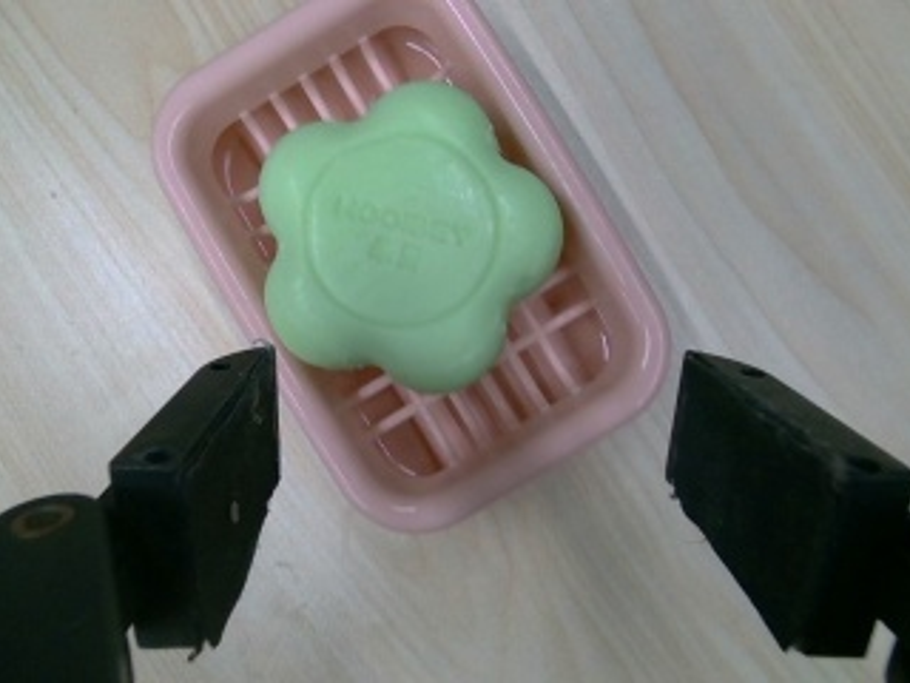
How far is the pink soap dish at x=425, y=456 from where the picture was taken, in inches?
Its depth is about 6.1 inches.
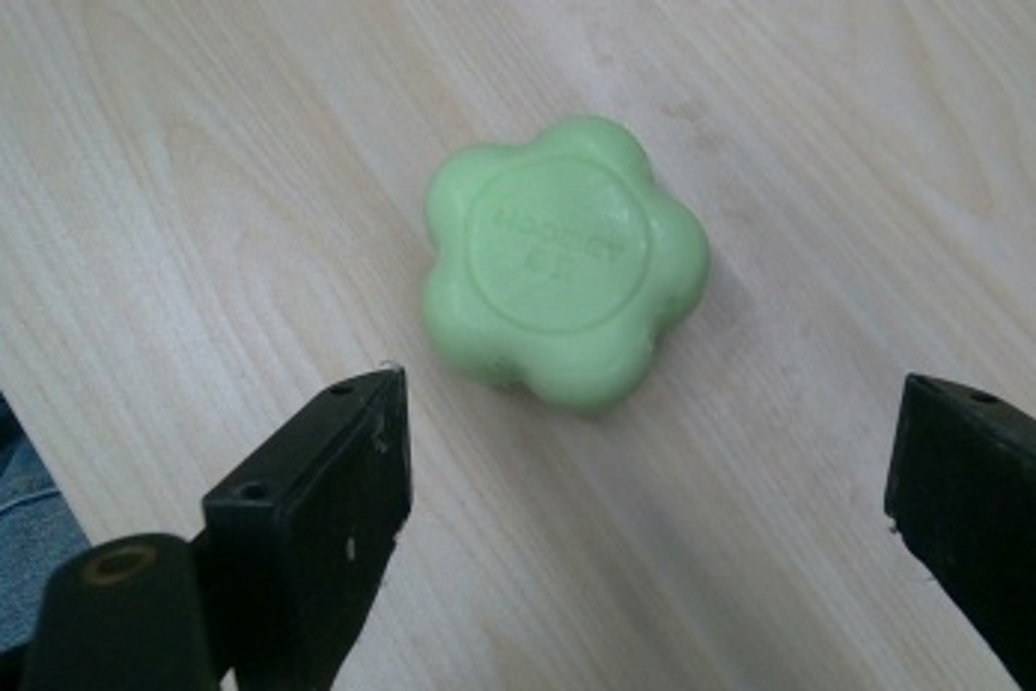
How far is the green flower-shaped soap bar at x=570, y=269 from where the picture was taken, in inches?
Its depth is about 5.2 inches.
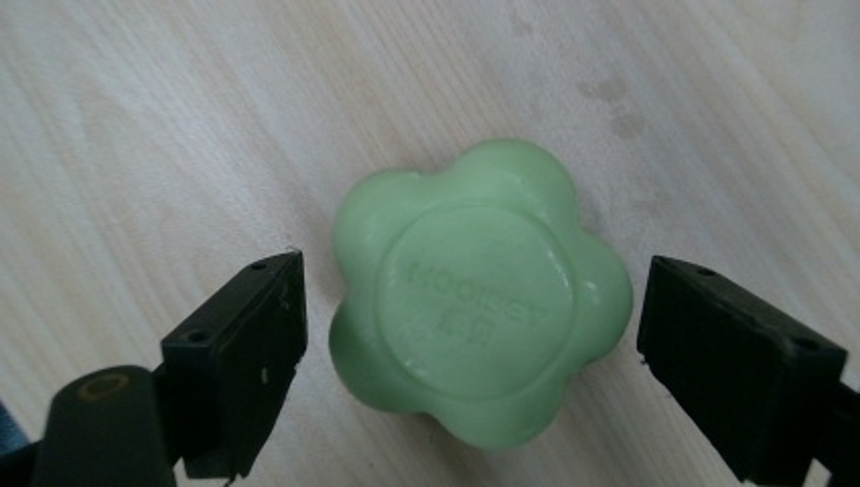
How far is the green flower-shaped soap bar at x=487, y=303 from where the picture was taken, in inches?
Its depth is about 3.3 inches.
